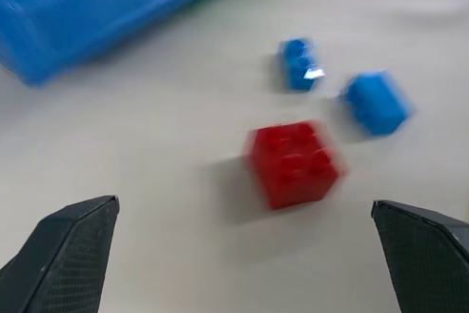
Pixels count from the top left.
Claim one: the blue block at (376, 100) sits left of the red block at (295, 169). Claim two: the blue block at (376, 100) sits right of the red block at (295, 169). Which claim is true, the first claim or the second claim?

the second claim

Would a gripper entering from the left border of the photo reach the blue block at (376, 100) sooner than one entering from the right border?

no

